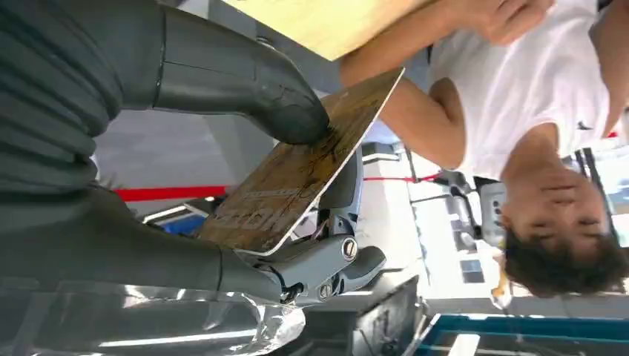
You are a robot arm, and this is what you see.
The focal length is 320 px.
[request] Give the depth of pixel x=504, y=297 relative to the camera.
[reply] 166.9 centimeters
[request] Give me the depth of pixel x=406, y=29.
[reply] 57.0 centimeters
